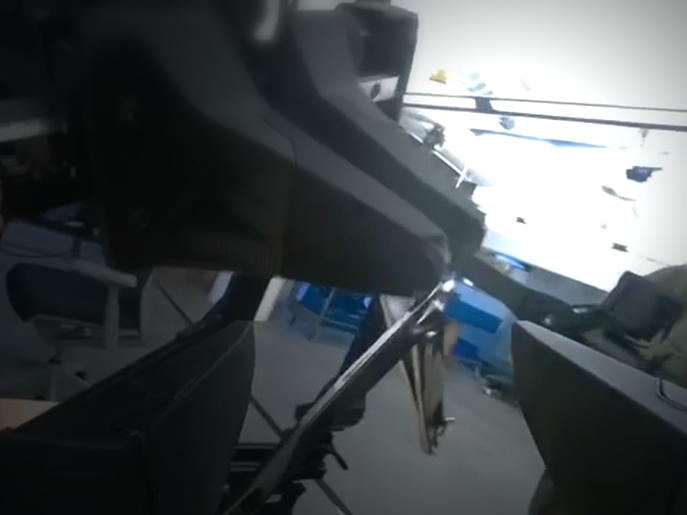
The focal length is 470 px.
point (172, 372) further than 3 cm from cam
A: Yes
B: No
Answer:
A
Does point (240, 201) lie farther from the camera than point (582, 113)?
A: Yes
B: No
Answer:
B
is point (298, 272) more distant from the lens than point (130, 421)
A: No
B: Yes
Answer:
B
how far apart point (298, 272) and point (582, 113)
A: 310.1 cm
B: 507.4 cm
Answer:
A
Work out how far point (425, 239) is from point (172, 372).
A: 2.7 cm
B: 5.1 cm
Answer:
B
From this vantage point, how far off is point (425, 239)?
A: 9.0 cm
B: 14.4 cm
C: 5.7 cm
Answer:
A
